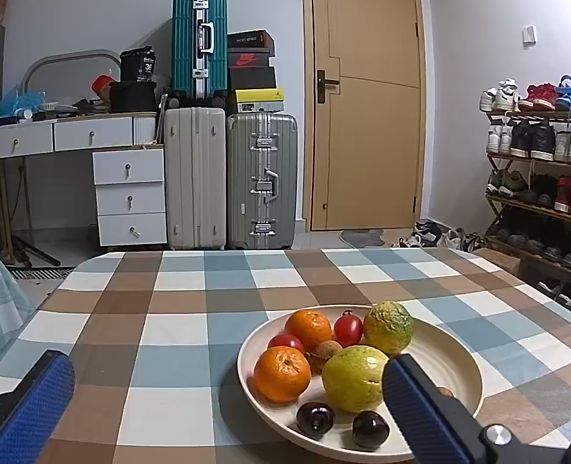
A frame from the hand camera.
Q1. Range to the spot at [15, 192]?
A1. 185.2 cm

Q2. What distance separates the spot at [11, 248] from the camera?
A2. 172.8 cm

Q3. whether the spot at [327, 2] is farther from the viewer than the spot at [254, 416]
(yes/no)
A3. yes

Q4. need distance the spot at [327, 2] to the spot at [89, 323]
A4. 258.6 cm

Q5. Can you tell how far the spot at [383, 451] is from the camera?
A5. 20.8 cm

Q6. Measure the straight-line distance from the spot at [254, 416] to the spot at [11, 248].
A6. 215.3 cm

